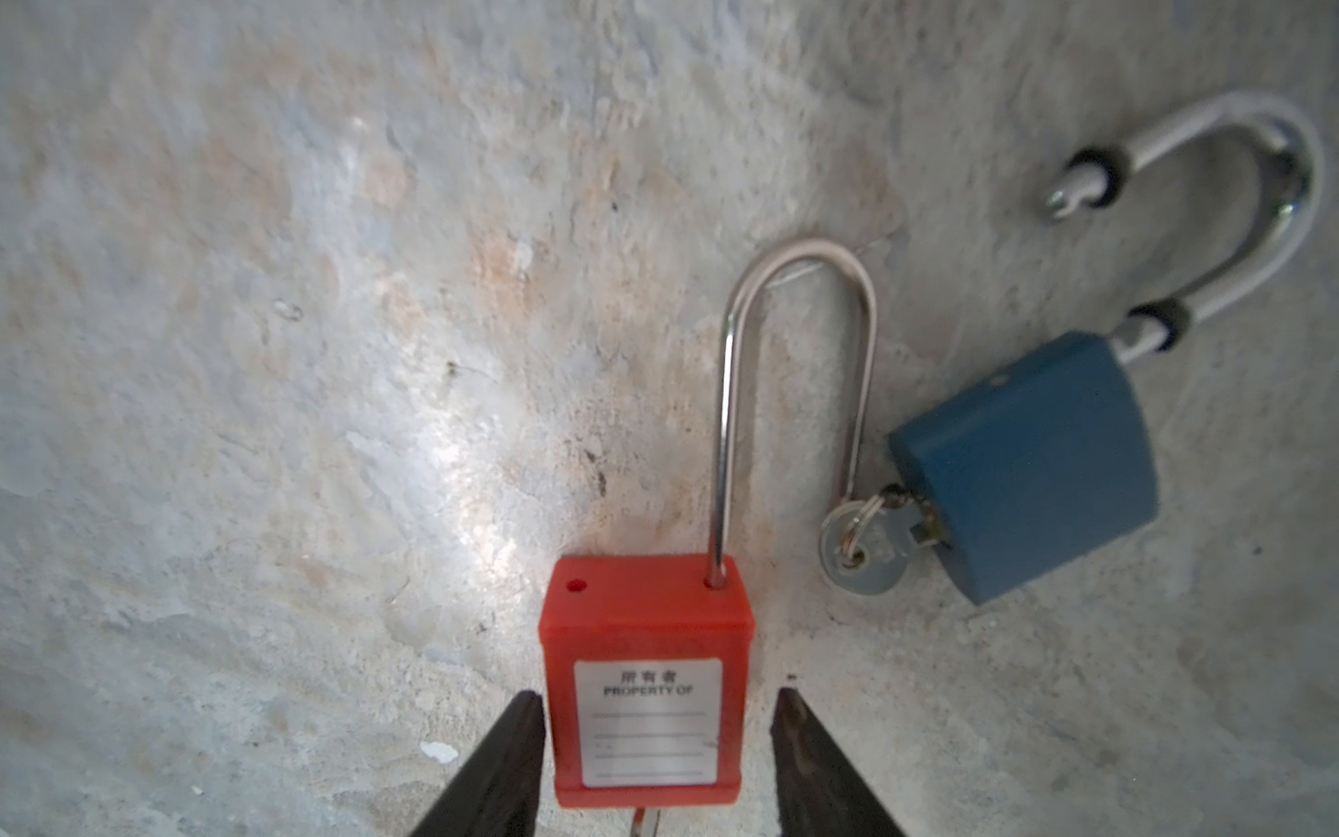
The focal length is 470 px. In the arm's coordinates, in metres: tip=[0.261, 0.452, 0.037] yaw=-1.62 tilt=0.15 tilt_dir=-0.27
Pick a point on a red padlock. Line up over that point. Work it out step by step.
Red padlock: pixel (646, 616)
Spot straight below the gripper: (639, 721)
Offset right in the picture ≈ 0.001 m
Offset up in the picture ≈ 0.025 m
Picture right, in the arm's axes = (cos(yaw), sin(yaw)) = (cos(-1.62), sin(-1.62)) = (-0.049, -0.999)
Picture up, in the arm's axes = (-sin(yaw), cos(yaw)) = (0.999, -0.049)
Move = offset right · picture right + offset up · picture up = 0.001 · (-0.049, -0.999) + 0.025 · (0.999, -0.049) = (0.025, -0.002) m
Goal = tip + move = (0.261, 0.452) + (0.025, -0.002) = (0.286, 0.450) m
Distance to move = √(0.025² + (-0.002)²) = 0.025 m
Already lined up (within 0.02 m)? 0.025 ≥ 0.02, so no
